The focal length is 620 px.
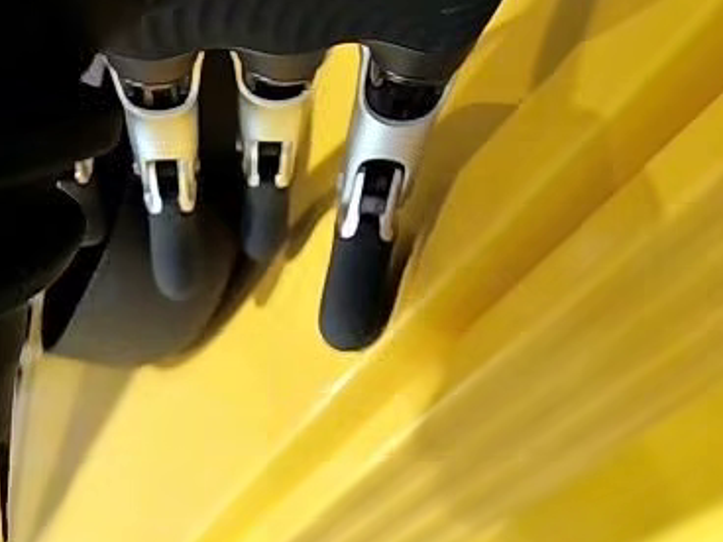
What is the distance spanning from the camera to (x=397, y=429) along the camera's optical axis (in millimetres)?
141

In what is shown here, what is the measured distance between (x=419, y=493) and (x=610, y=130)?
89 millimetres

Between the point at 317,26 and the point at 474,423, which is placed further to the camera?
the point at 474,423

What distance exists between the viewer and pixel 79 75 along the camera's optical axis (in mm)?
60

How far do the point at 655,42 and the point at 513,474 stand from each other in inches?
3.65

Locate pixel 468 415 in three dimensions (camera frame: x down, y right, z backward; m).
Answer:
(0.031, 0.022, -0.137)

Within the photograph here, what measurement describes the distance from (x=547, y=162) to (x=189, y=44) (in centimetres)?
6.8

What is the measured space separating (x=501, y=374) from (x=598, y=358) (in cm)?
1.8

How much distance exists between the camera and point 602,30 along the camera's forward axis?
0.13 meters

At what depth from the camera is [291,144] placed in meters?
0.14

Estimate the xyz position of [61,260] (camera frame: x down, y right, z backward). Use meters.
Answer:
(-0.001, -0.032, -0.063)

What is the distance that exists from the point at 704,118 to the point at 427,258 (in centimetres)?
5.1

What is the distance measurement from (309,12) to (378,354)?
0.255 feet

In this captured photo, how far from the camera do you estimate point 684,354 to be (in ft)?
0.44

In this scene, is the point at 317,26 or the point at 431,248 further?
the point at 431,248

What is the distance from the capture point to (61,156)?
58 millimetres

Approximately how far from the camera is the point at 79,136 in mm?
59

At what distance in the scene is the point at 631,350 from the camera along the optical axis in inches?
5.10

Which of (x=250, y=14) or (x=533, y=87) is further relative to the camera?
(x=533, y=87)

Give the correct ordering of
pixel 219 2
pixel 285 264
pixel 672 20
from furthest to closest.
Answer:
pixel 285 264 > pixel 672 20 > pixel 219 2

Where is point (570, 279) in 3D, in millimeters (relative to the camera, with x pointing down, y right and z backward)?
(2, 36, -120)

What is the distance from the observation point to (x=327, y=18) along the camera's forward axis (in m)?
0.09

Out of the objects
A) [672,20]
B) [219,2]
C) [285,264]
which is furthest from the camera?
[285,264]
